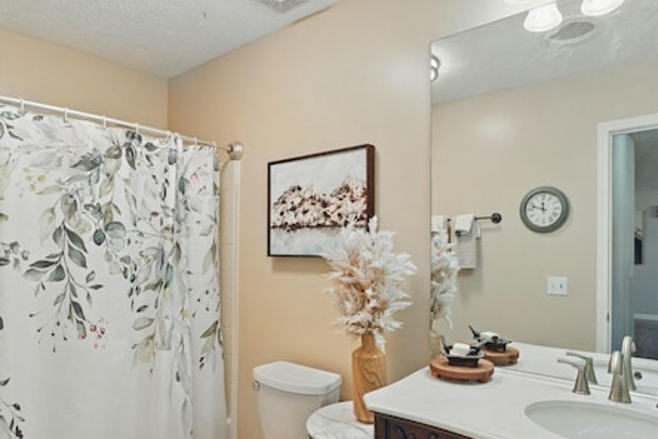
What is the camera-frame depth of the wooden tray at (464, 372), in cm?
134.8
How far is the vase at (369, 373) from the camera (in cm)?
149.6
